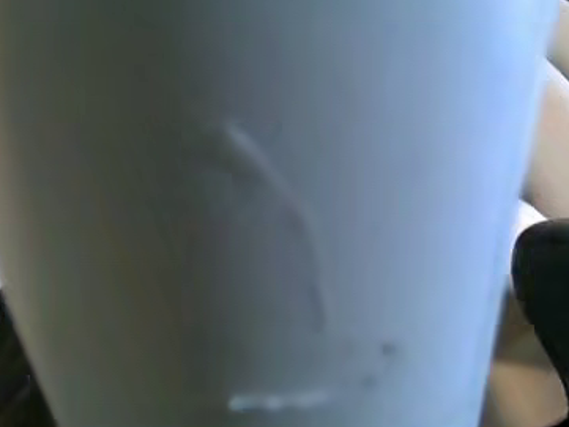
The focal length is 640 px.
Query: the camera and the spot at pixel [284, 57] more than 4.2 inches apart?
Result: No.
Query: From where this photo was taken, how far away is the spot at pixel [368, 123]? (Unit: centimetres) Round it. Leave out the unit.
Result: 5
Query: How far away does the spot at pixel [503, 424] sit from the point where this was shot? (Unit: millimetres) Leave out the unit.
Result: 74
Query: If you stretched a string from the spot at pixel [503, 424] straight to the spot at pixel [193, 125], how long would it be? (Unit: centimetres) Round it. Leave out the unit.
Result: 5
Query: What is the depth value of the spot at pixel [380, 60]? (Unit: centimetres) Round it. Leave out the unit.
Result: 5
